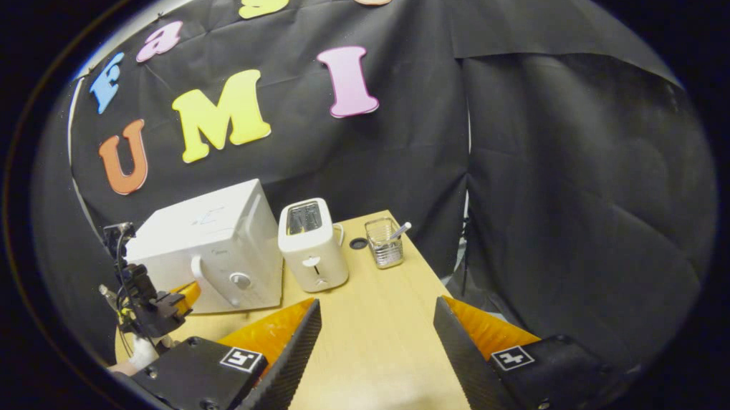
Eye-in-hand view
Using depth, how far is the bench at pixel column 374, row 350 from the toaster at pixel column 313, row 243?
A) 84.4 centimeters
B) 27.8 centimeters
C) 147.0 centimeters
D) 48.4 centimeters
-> B
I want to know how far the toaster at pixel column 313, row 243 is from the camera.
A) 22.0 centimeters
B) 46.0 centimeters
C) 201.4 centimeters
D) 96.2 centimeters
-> B
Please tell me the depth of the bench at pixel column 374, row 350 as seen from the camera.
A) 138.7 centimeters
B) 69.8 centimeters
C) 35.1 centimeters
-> C
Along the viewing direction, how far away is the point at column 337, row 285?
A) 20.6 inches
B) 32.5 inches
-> A
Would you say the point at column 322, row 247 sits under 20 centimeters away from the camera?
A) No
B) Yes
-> A
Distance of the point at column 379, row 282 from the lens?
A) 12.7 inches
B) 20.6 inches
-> B
